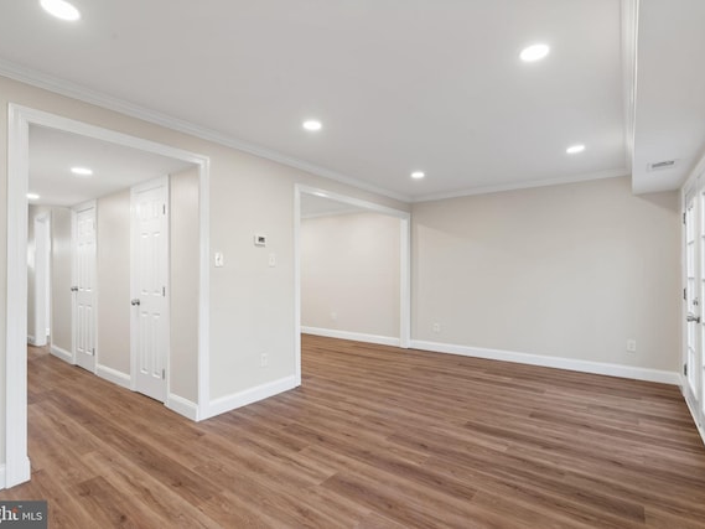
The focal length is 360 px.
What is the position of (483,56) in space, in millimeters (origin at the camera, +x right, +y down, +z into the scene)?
(762, -1205, 2096)

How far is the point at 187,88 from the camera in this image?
2517mm

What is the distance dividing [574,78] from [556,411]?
2786 millimetres

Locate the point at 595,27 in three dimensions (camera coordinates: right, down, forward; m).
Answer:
(1.24, -1.20, 1.83)

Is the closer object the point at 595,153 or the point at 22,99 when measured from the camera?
the point at 22,99

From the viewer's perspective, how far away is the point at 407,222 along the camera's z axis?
6.14 metres

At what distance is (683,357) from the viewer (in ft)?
12.8

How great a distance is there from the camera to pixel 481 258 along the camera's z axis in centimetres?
542

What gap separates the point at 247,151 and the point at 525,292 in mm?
4038

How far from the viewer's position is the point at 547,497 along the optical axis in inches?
81.6

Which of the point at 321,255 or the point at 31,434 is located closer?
the point at 31,434

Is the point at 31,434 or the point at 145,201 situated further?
the point at 145,201

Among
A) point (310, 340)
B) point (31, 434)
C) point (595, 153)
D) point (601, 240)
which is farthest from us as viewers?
point (310, 340)

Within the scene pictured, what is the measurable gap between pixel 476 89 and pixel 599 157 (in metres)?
2.37

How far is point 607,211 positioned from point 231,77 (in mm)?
4513

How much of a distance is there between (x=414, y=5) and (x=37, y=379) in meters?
5.43

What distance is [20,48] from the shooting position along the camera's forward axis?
2.06m

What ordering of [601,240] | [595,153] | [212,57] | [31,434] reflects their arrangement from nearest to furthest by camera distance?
[212,57], [31,434], [595,153], [601,240]

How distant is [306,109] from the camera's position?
2.83 m

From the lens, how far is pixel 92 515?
196 cm

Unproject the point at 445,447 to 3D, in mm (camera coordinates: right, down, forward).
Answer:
(686, 1351, 2669)

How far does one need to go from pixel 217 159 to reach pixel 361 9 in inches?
82.2

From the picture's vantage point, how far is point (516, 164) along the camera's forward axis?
13.8ft
